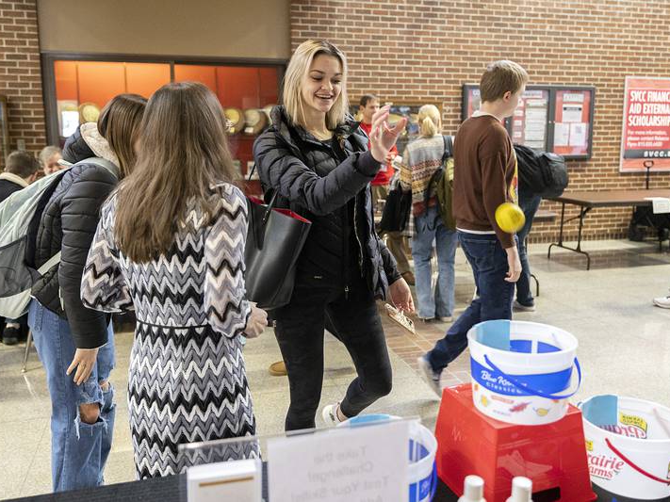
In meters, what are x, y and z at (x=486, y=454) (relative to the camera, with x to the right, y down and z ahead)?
(0.27, 0.36, 1.08)

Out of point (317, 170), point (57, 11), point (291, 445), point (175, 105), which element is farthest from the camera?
point (57, 11)

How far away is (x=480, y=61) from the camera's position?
779 cm

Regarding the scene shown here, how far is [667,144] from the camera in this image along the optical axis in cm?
868

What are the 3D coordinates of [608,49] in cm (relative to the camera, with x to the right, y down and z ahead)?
(368, -272, 830)

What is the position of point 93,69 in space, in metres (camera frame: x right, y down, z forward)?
(-2.71, -2.04, 6.77)

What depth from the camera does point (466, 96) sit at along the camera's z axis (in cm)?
777

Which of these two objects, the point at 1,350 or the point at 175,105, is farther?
the point at 1,350

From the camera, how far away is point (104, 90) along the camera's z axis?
691 centimetres

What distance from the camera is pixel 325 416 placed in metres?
2.75

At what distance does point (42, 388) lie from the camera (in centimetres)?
359

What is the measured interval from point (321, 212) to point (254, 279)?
317mm

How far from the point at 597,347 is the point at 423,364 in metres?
1.62

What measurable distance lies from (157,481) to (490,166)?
2.23m

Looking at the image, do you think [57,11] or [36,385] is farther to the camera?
[57,11]

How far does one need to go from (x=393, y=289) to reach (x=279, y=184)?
27.3 inches

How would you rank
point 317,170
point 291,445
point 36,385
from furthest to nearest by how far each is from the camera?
1. point 36,385
2. point 317,170
3. point 291,445

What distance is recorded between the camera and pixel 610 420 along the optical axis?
1278 mm

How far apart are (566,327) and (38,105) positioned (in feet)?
18.5

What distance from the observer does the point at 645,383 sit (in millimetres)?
3610

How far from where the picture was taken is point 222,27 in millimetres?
6782

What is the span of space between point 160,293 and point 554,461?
3.07ft
